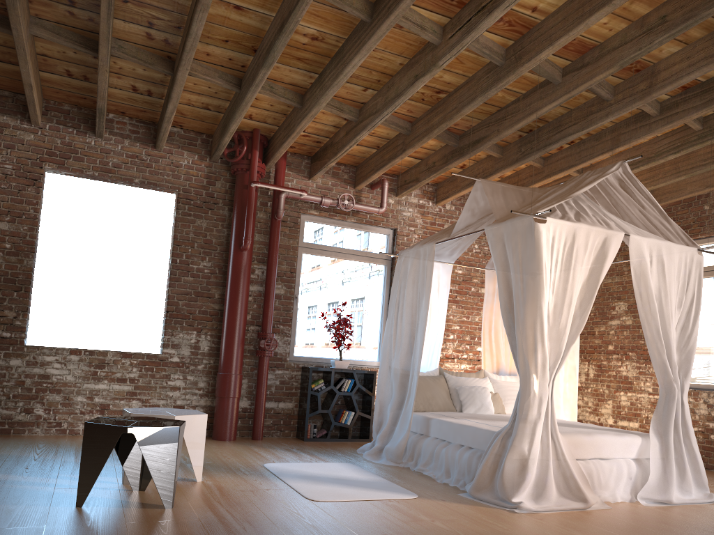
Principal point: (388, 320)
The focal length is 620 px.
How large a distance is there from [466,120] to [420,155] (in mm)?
1062

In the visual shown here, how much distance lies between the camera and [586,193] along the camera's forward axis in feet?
18.0

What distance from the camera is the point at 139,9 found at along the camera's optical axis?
4642 mm

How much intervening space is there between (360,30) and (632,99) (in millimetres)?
2212

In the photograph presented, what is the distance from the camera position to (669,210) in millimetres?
7698

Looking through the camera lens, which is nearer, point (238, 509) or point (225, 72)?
point (238, 509)

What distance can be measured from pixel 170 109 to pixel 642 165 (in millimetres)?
4829

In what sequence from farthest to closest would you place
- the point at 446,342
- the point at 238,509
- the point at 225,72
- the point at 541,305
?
the point at 446,342
the point at 225,72
the point at 541,305
the point at 238,509

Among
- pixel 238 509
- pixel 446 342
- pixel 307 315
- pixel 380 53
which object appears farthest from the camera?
pixel 446 342

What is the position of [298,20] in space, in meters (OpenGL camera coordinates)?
(-0.62, 2.07, -4.24)

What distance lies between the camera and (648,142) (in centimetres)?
654

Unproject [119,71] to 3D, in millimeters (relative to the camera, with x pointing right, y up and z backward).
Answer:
(-2446, 2267, -5589)

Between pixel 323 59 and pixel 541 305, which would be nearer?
pixel 541 305

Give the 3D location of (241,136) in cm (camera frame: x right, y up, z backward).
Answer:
(-162, 202, -677)

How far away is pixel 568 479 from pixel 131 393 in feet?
14.8

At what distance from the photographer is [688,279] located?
516cm

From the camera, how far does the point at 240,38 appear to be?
16.3 feet

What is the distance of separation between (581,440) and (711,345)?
3.29 m

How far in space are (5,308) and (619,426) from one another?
7260 millimetres

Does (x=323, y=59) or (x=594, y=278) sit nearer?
(x=594, y=278)

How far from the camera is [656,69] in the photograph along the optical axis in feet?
16.5

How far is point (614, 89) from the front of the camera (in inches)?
214

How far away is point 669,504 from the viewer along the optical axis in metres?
4.76
